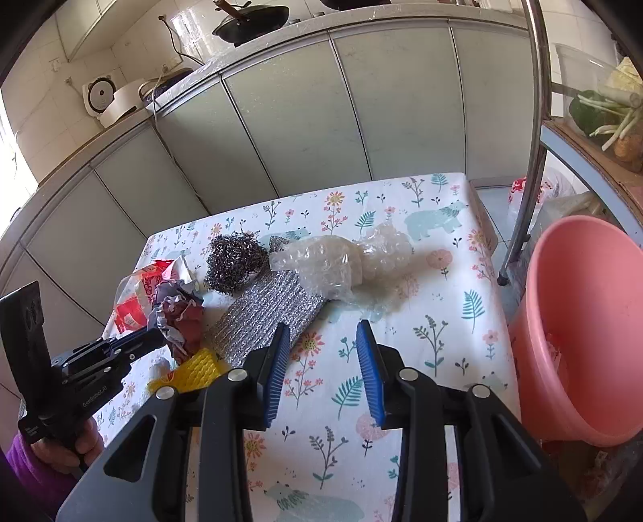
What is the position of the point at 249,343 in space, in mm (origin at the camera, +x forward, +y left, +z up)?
(191, 61, -65)

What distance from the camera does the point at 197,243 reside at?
0.328 metres

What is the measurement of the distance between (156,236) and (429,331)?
0.459m

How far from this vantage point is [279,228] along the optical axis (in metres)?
0.284

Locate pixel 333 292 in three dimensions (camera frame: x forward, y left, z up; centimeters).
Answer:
(17.8, -0.7, -2.0)

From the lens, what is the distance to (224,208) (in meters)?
1.082

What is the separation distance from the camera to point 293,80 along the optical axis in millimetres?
643

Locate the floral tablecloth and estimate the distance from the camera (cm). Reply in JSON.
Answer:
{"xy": [433, 321], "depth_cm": 16.3}

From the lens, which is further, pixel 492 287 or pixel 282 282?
pixel 282 282

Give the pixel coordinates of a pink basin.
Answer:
(582, 329)

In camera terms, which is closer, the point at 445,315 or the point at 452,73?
the point at 445,315

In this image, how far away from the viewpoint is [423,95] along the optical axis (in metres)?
0.638

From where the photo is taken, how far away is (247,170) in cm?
93.0

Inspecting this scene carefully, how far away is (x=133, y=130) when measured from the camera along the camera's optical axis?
2.073 ft

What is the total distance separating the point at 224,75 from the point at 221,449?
95.6 cm

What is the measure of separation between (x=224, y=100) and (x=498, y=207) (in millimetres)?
1136

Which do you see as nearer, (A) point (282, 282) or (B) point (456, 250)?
(B) point (456, 250)

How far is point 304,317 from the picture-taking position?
192 millimetres

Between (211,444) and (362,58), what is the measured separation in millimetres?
883
